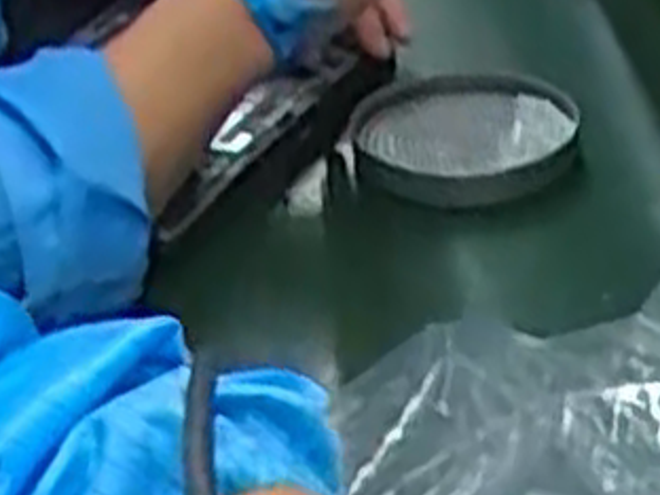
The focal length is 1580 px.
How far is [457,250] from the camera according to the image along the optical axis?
736mm

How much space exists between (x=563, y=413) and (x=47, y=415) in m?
0.322

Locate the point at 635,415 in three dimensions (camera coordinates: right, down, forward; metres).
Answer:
(0.113, 0.062, 0.575)

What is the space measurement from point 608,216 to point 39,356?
46.6 cm

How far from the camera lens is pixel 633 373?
0.605 m

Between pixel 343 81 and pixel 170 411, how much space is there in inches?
22.29

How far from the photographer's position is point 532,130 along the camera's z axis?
784mm

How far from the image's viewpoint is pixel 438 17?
991 millimetres

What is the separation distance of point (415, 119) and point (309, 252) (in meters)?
0.098

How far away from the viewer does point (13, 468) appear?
27.4 centimetres

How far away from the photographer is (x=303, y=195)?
0.760m

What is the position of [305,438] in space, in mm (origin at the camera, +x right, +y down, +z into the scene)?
(-5, 39, 317)

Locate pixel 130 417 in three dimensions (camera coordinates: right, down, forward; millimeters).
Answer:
(-34, 30, 275)

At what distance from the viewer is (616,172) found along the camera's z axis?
29.60 inches

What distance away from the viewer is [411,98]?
82.9 cm

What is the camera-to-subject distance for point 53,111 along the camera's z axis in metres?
0.638

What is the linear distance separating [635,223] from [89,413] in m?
0.484
